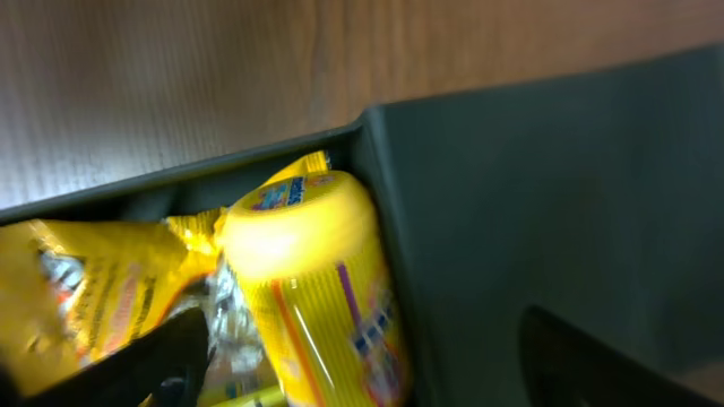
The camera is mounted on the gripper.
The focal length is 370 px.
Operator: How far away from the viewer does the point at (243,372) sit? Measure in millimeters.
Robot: about 167 mm
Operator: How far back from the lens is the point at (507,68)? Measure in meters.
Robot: about 0.208 m
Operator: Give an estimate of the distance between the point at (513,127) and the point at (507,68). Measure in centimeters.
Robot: about 6.9 cm
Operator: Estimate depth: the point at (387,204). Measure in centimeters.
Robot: about 13.0 cm
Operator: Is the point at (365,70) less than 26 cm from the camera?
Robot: yes
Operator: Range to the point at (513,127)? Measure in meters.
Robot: about 0.158 m
